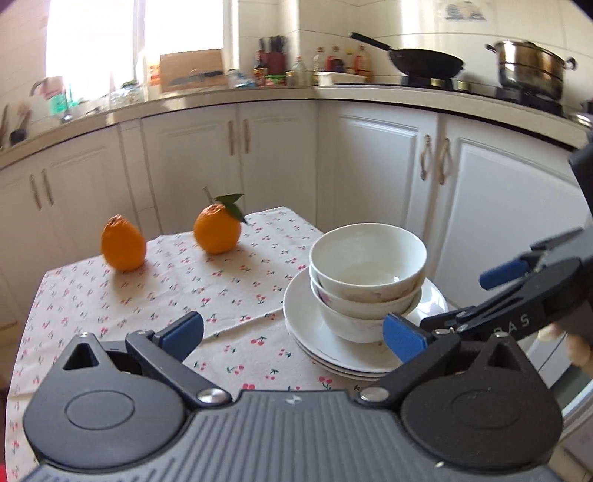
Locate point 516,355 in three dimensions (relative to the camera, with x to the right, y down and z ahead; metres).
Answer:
(0.070, 0.033, 0.061)

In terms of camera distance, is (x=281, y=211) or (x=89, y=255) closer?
(x=281, y=211)

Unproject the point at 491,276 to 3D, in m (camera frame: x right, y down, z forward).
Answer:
(0.190, 0.026, 0.215)

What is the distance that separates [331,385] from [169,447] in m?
0.237

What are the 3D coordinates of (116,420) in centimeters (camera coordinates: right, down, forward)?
(-3.7, 3.5, 4.0)

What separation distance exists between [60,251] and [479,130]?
1.503 meters

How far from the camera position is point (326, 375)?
25.6 centimetres

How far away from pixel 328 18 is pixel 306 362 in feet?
5.452

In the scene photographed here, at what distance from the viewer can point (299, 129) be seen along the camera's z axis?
1145 millimetres

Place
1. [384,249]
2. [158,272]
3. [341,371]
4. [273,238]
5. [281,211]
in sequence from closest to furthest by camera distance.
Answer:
[341,371] < [384,249] < [158,272] < [273,238] < [281,211]

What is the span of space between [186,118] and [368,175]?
72.3 cm

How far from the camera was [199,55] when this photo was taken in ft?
3.768

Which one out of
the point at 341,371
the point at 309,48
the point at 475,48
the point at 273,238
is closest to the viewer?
the point at 341,371

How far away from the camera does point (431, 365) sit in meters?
0.070

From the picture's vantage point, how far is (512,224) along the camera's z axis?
55.5cm

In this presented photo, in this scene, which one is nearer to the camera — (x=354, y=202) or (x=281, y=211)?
(x=281, y=211)

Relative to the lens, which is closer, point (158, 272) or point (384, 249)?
point (384, 249)

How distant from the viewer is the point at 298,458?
3.8 centimetres

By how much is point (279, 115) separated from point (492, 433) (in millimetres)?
1200

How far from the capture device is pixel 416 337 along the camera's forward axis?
4.08 inches

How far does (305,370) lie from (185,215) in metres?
0.969

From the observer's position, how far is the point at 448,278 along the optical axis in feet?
2.635

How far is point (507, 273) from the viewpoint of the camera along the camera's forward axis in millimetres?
199
